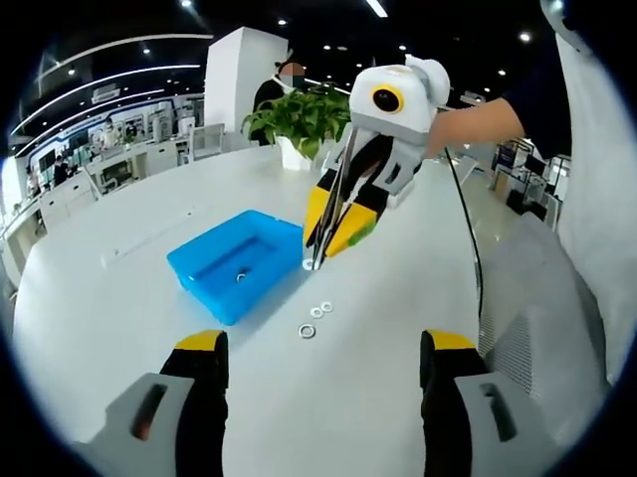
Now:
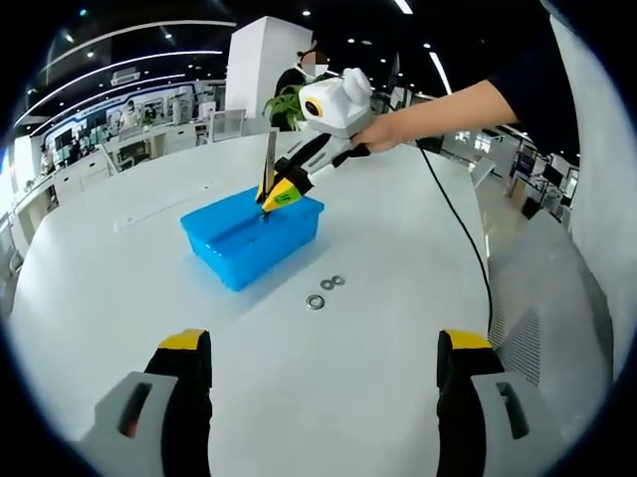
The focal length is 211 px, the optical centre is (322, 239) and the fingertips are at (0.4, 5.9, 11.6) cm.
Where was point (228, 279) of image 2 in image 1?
[220, 314]
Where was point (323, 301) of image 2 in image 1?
[315, 330]
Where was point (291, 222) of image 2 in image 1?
[275, 250]
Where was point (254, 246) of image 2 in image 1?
[243, 280]
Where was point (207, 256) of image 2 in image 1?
[197, 292]
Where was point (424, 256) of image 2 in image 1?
[413, 271]
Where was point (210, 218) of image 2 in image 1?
[196, 251]
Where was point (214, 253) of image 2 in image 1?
[204, 289]
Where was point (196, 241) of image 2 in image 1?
[184, 278]
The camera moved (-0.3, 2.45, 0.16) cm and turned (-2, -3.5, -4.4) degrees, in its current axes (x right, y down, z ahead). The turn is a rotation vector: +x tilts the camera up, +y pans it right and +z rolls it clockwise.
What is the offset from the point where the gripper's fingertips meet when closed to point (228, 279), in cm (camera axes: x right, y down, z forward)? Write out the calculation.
In image 1: (220, 314)
Lens distortion: too large to triangulate
Depth ~ 19.9 cm
Right of the camera ~ -9.7 cm
Down from the camera ~ 4.1 cm
Offset = (right, down, depth) - fingertips = (-9.7, 4.1, 19.9) - (0.4, 5.9, 11.6) = (-10.1, -1.8, 8.3) cm
Would the fingertips close on that exact spot? no
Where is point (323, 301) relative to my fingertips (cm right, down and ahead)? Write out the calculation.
In image 1: (315, 330)
Lens distortion: too large to triangulate
Depth ~ 22.0 cm
Right of the camera ~ 0.1 cm
Down from the camera ~ 6.7 cm
Offset = (right, down, depth) - fingertips = (0.1, 6.7, 22.0) - (0.4, 5.9, 11.6) = (-0.3, 0.8, 10.4) cm
Would the fingertips close on that exact spot? no
